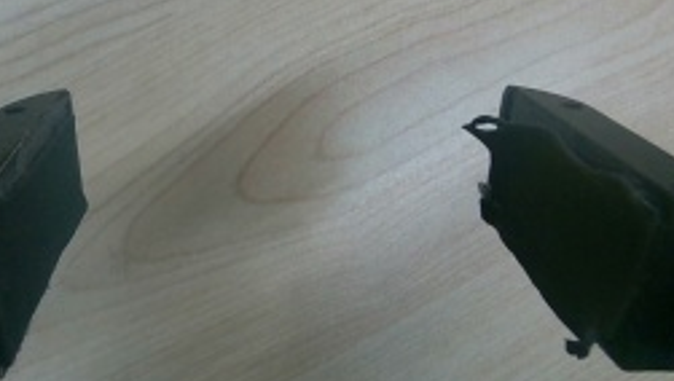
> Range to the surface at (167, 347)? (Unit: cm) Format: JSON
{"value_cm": 13.7}
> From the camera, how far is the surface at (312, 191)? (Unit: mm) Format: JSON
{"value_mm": 143}
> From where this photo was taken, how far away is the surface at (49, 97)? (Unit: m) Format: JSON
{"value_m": 0.093}
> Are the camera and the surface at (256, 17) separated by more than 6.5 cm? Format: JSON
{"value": true}
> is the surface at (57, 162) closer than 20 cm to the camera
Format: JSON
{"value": true}
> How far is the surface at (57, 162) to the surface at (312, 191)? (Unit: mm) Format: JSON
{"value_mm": 66}
